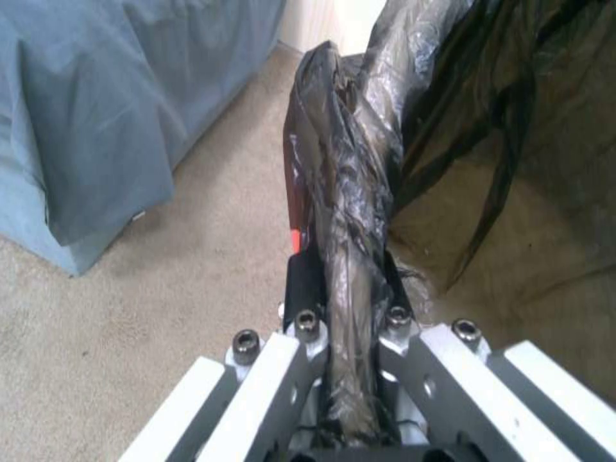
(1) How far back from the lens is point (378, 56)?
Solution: 0.132 metres
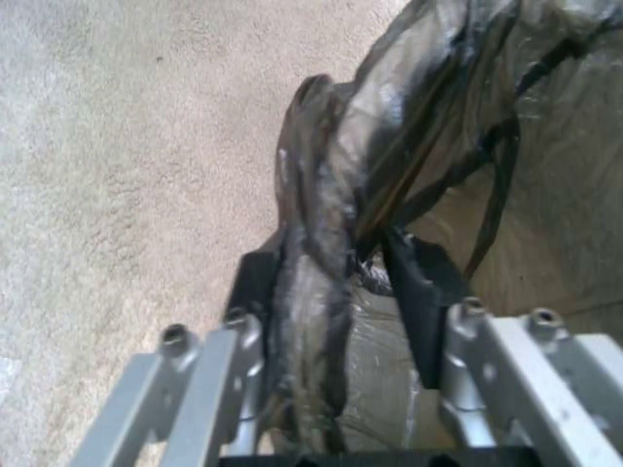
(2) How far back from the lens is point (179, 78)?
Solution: 0.381 metres
